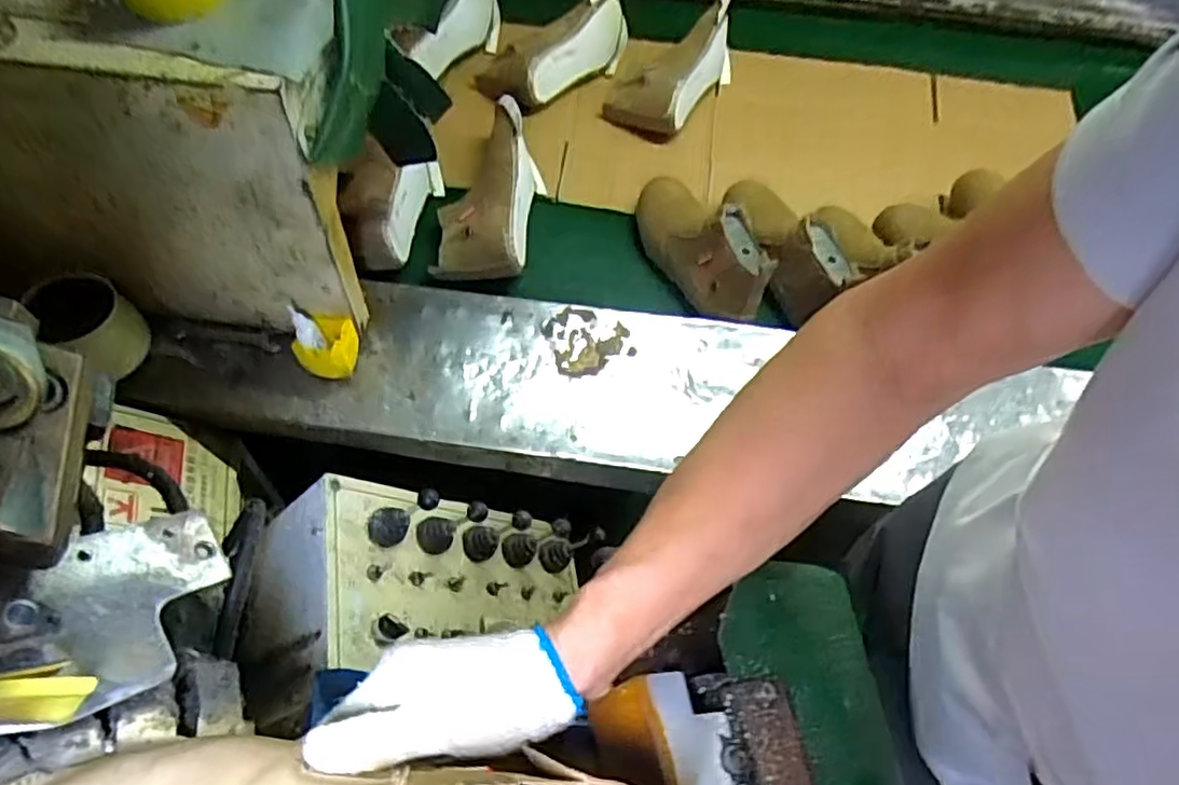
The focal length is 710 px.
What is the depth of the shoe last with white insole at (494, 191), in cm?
101.3
